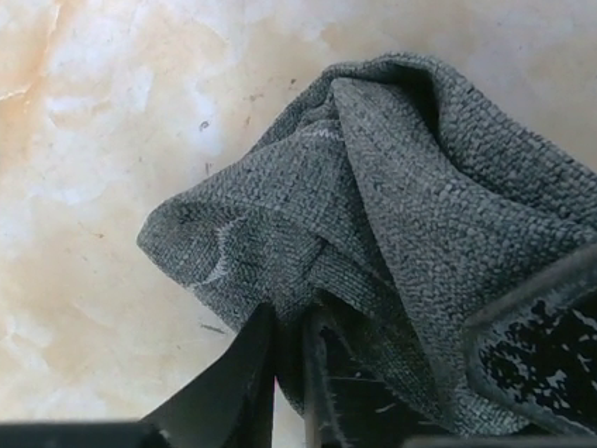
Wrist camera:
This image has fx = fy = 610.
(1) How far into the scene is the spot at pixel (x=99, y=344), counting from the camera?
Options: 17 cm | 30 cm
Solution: 17 cm
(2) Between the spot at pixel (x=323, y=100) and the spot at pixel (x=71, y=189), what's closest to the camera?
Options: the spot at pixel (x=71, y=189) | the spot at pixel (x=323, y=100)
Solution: the spot at pixel (x=323, y=100)
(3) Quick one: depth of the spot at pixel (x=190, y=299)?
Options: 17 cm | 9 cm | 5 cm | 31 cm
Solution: 17 cm
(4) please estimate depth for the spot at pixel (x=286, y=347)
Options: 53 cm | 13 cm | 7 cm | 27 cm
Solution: 13 cm
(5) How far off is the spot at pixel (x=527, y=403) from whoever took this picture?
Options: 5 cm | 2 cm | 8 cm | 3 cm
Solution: 8 cm
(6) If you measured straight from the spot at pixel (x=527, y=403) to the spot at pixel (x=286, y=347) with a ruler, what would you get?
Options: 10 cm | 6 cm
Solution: 6 cm
